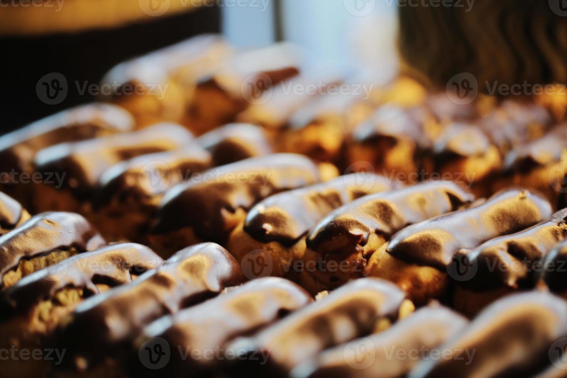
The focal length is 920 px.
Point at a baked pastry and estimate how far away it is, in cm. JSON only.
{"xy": [225, 198], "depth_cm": 52.4}
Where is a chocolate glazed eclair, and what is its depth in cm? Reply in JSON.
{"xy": [448, 237], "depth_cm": 45.2}
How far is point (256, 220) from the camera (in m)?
0.496
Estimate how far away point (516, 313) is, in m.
0.385
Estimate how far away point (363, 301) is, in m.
0.407
